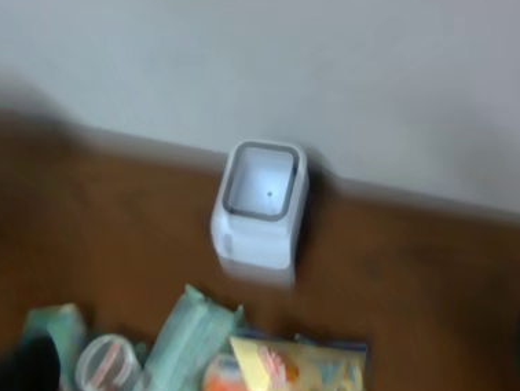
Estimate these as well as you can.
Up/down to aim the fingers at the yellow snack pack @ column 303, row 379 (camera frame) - down
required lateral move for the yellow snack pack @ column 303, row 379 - right
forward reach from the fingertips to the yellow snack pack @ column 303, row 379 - 18 centimetres
